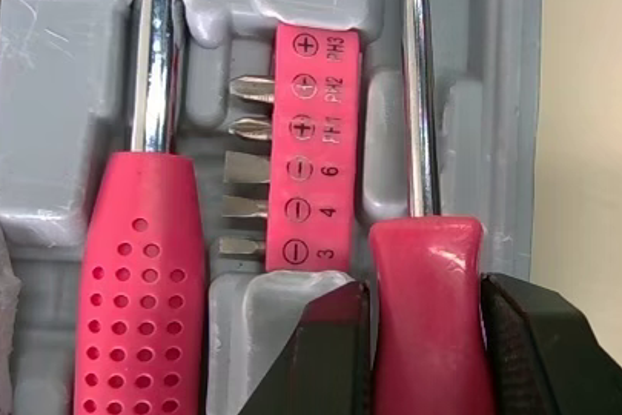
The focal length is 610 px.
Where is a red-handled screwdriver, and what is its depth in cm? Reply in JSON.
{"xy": [423, 386], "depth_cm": 8.5}
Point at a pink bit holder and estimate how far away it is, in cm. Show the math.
Location: (303, 140)
Endpoints: (309, 271), (320, 29)
Span in pixels = √((320 - 309)² + (271 - 29)²) = 242 px
True span ≈ 4.9 cm
Distance = focal length · true span / span in pixels = 610 · 4.9 / 242 = 12.4 cm
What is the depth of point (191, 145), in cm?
12.4
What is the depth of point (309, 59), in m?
0.121
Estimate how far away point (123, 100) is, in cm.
11.9
